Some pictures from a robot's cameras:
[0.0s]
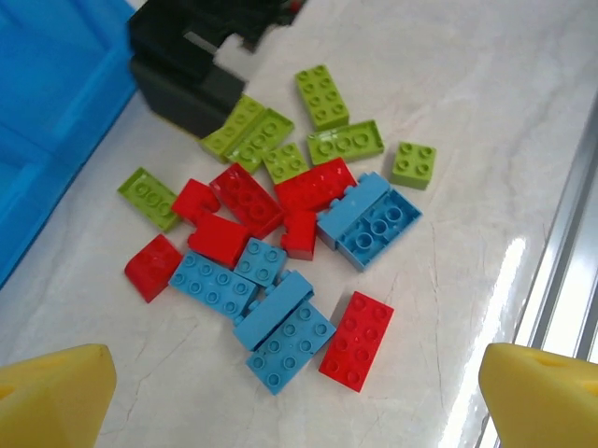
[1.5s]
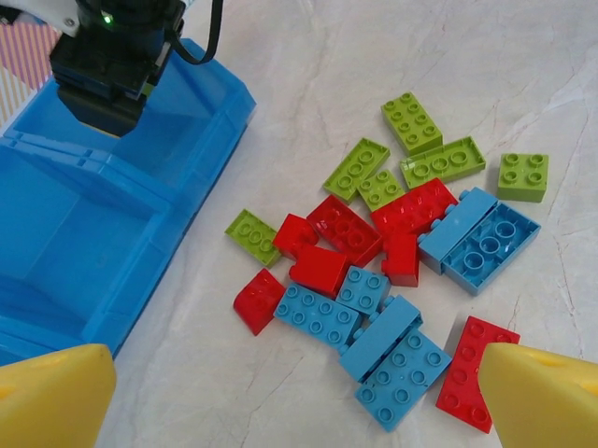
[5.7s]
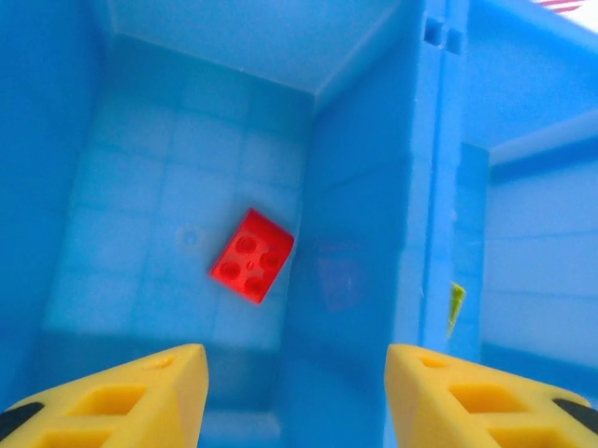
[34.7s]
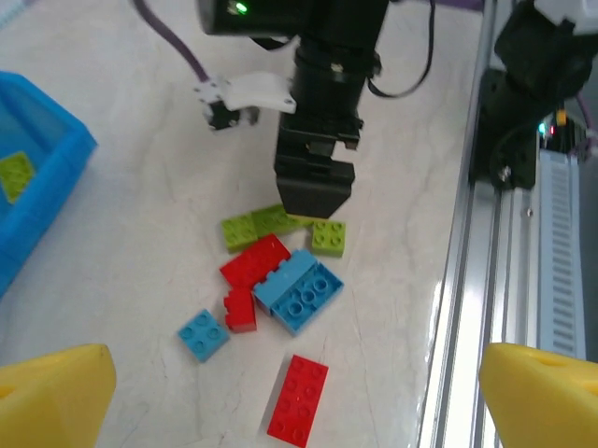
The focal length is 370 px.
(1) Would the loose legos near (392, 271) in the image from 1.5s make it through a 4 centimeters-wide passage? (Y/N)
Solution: Y
